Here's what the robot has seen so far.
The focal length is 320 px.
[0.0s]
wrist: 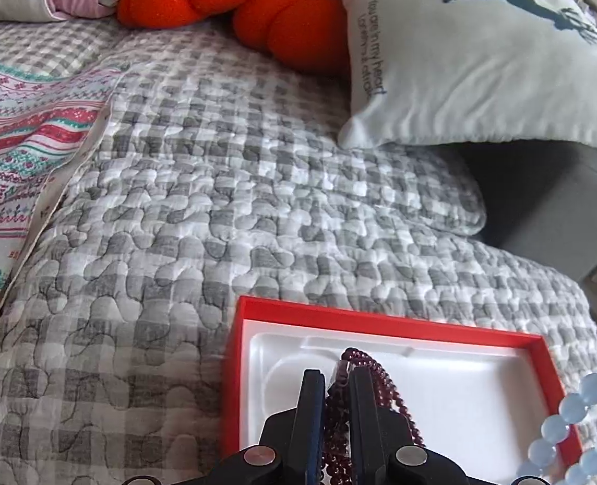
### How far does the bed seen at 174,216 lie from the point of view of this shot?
251 mm

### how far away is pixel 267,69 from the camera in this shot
521 mm

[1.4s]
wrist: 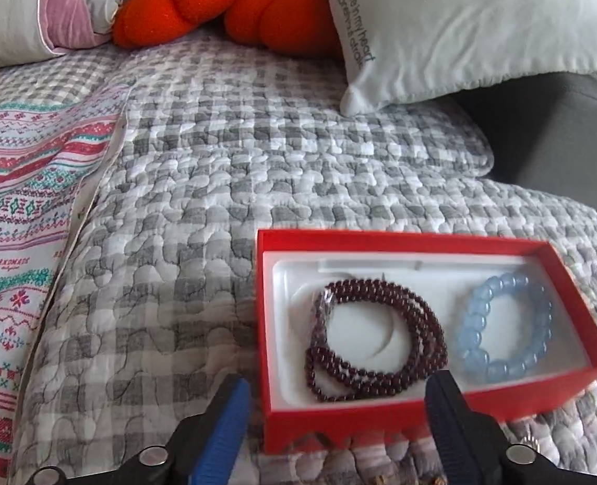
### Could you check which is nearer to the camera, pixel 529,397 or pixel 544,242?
pixel 529,397

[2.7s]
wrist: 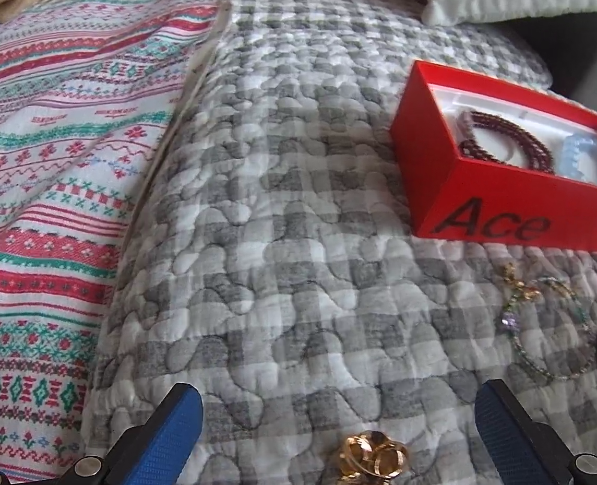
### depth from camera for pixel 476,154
184 mm

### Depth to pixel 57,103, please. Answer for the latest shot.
307 mm

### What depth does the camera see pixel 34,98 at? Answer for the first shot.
357 mm

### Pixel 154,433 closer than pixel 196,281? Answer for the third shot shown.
yes

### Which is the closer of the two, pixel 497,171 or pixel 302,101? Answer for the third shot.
pixel 497,171

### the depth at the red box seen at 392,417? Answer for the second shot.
135 mm

